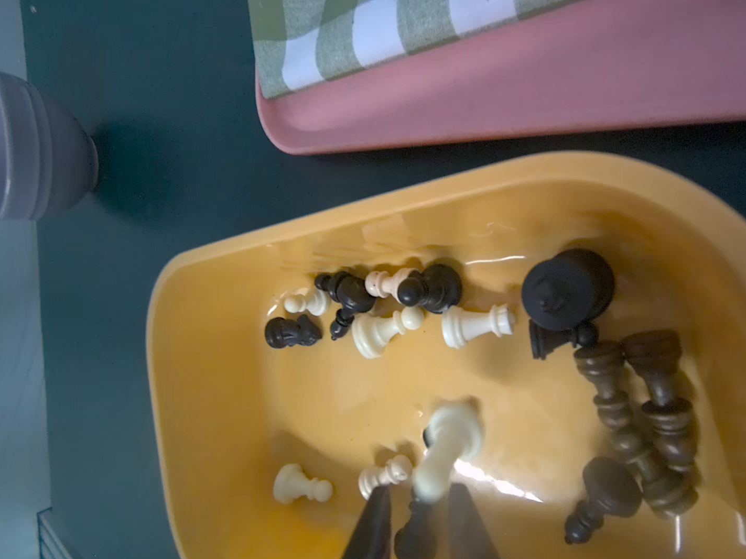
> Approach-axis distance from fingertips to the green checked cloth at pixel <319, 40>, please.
Estimated 145 millimetres.
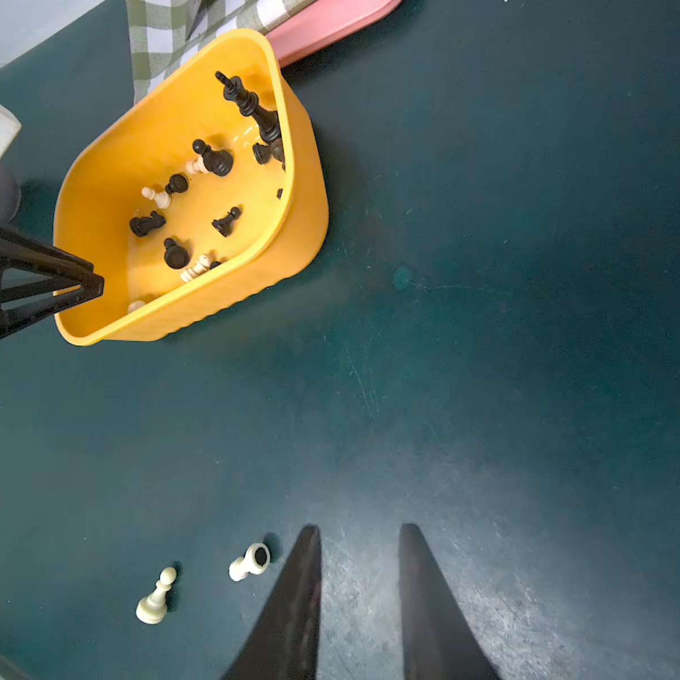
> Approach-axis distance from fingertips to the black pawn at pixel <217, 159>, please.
Estimated 292 millimetres.
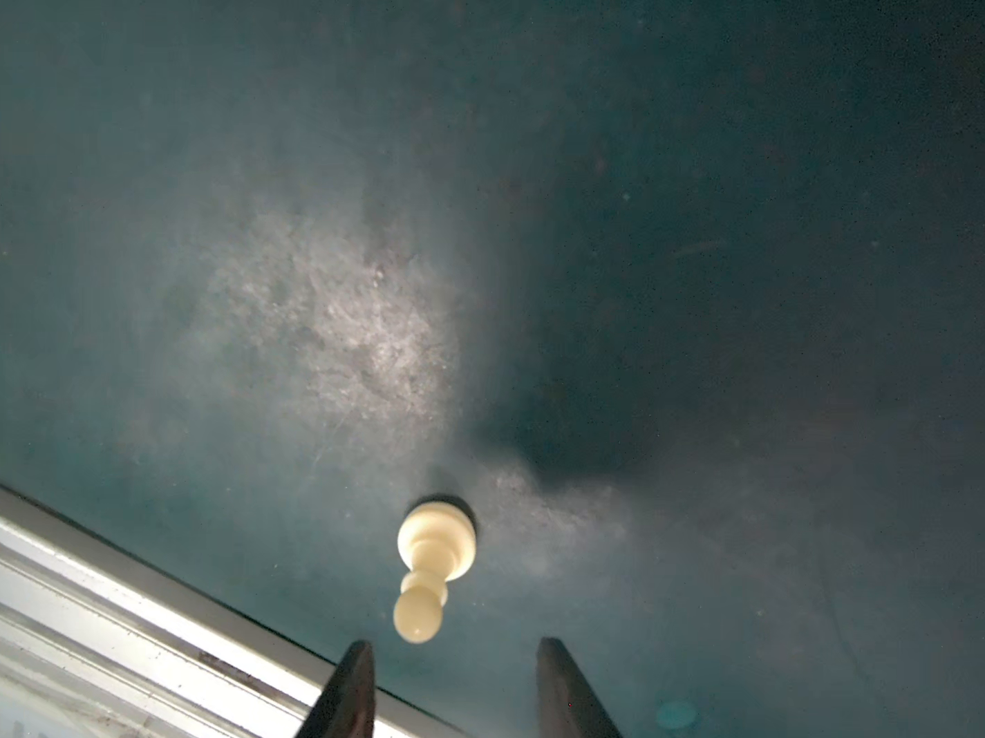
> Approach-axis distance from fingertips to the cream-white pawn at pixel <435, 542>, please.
Estimated 33 millimetres.
